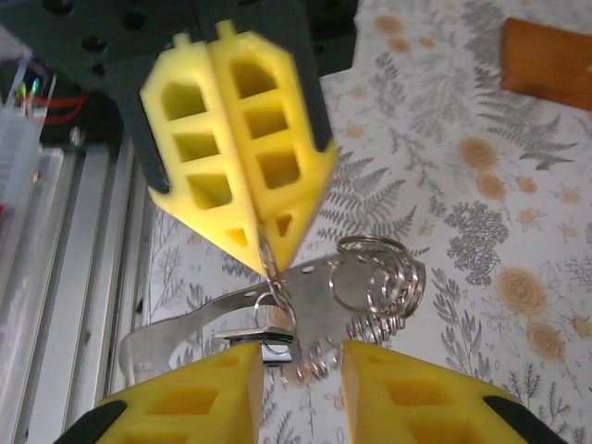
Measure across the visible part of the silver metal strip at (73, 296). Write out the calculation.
Real size ≈ 2.2 cm
Edges: (56, 293), (84, 299)
Size in the image = √((84 − 56)² + (299 − 293)²) = 29 px
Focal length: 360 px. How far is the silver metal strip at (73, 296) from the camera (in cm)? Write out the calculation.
Distance from the camera = focal length × real size ÷ size in the image = 360 × 2.2 ÷ 29 = 27.3 cm
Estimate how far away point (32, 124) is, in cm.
34.8
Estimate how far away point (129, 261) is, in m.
0.297
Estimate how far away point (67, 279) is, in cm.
28.2
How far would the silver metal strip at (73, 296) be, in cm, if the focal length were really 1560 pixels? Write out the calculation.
Distance from the camera = focal length × real size ÷ size in the image = 1560 × 2.2 ÷ 29 = 118.3 cm
